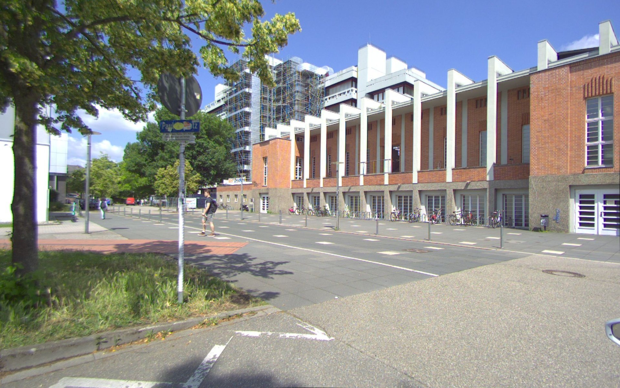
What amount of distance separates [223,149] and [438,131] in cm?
4644

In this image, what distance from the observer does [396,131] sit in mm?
31235

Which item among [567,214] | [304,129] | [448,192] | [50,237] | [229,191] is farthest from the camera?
[229,191]

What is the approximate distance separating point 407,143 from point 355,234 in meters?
18.0

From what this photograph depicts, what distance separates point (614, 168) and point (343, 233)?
46.7 ft

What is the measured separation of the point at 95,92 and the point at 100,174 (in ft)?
126

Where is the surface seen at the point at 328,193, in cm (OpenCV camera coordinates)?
(180, -29, 3581)

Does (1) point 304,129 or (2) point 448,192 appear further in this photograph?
(1) point 304,129

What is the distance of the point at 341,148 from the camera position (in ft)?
110

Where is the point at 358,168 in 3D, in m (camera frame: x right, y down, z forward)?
(4.62, -2.61, 31.48)

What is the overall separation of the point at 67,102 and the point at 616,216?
22.3 meters

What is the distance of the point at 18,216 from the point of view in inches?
150

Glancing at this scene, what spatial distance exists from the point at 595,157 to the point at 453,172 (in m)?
8.57

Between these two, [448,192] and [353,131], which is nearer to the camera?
[448,192]

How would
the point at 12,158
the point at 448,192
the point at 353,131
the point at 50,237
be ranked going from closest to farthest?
the point at 12,158 → the point at 50,237 → the point at 448,192 → the point at 353,131

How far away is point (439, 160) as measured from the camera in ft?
91.2

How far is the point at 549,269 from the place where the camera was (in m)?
7.62

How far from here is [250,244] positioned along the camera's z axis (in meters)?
10.1

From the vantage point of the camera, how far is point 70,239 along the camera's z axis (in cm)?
1058

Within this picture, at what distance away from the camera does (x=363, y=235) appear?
1454 cm

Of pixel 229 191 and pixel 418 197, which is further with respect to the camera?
pixel 229 191

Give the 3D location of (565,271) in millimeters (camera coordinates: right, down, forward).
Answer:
(5936, 1693, 7463)

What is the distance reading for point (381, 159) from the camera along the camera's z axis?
108 feet
